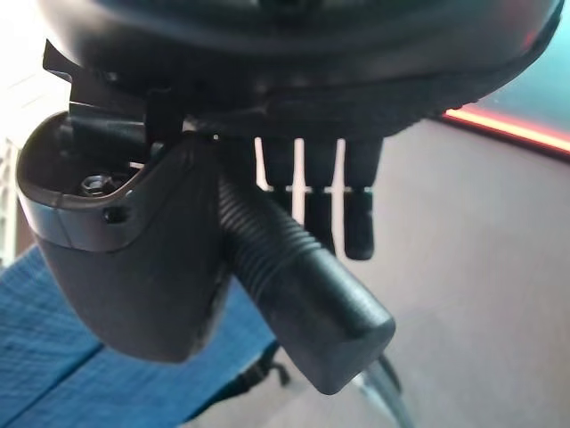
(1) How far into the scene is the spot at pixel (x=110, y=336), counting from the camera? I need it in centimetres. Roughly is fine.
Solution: Approx. 7 cm.
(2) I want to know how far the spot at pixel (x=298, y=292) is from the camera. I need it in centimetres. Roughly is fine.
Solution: Approx. 7 cm.
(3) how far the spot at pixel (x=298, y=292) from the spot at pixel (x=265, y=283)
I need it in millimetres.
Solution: Approx. 9 mm.
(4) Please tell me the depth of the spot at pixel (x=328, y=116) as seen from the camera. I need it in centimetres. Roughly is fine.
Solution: Approx. 6 cm.
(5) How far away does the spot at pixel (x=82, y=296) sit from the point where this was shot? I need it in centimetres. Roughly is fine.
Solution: Approx. 6 cm.
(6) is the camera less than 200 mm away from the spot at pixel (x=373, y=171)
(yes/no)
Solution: Yes.
